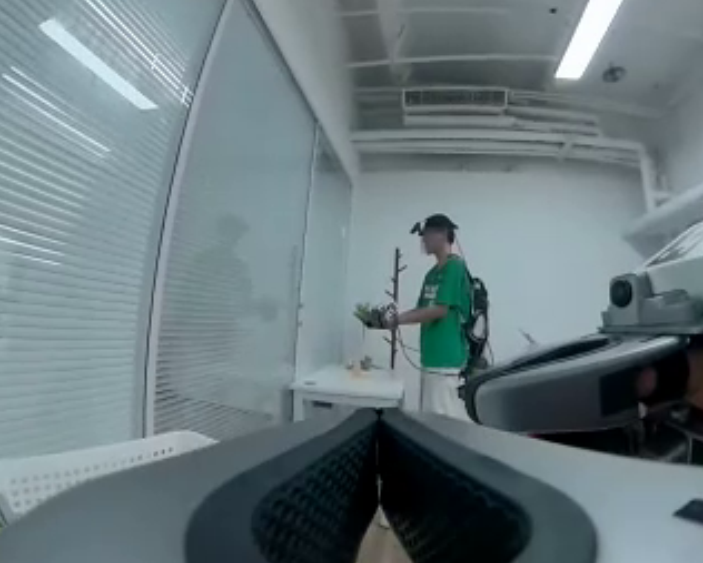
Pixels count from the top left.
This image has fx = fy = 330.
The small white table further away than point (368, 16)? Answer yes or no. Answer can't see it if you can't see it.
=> No.
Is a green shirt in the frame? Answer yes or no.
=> Yes.
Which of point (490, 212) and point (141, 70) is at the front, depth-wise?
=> Point (141, 70).
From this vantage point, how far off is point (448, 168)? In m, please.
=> Roughly 3.03m.
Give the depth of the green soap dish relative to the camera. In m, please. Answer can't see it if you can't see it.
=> can't see it
